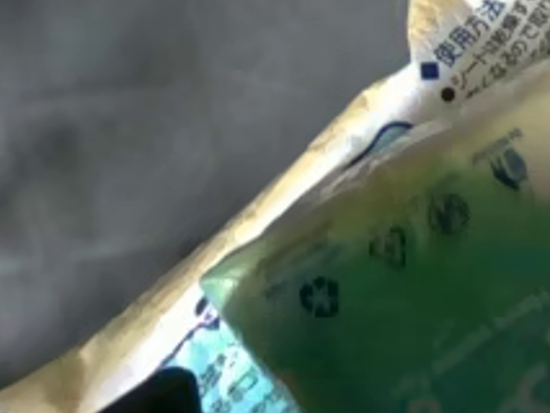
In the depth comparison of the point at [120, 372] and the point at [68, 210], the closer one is the point at [120, 372].
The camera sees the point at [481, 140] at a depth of 3.5 in.
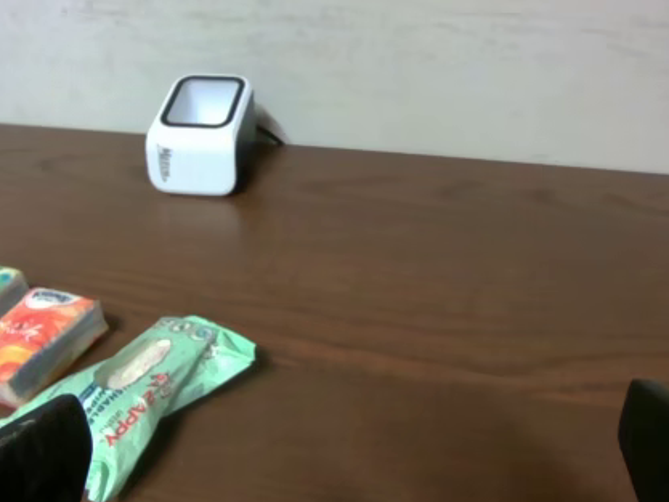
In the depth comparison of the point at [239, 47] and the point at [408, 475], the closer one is the point at [408, 475].
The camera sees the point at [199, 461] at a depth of 10.6 in.
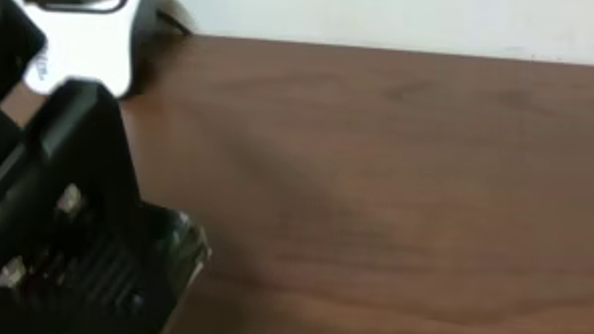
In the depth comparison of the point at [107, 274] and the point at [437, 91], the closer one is the point at [107, 274].
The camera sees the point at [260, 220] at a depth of 15.1 in.
